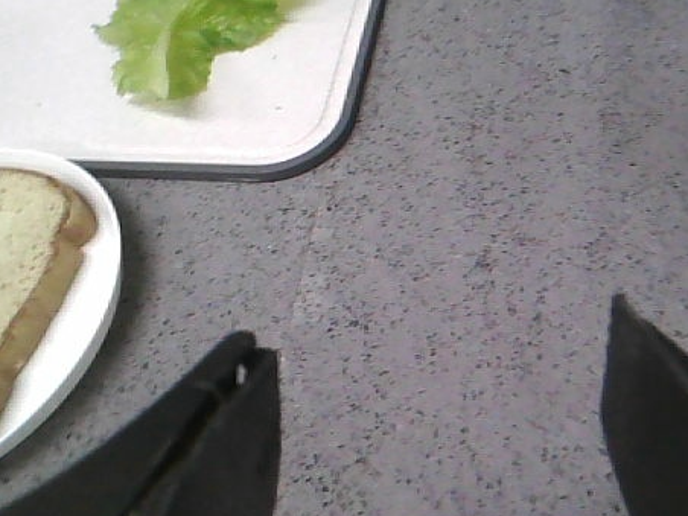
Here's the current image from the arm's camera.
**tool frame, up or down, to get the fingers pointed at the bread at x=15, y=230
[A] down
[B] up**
[A] down

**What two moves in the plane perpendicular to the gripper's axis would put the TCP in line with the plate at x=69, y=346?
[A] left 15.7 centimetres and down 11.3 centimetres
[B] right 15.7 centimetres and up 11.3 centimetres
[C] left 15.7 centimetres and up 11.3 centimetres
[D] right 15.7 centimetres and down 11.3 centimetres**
[A] left 15.7 centimetres and down 11.3 centimetres

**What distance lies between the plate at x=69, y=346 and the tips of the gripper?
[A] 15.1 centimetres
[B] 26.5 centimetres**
[B] 26.5 centimetres

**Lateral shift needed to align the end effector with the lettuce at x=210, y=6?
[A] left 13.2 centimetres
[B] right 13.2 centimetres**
[A] left 13.2 centimetres

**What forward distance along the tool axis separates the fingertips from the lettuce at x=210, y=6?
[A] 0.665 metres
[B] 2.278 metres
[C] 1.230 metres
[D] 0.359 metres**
[D] 0.359 metres

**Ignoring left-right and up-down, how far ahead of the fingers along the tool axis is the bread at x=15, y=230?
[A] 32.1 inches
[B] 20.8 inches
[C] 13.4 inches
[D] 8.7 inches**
[D] 8.7 inches

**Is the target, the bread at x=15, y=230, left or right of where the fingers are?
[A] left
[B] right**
[A] left

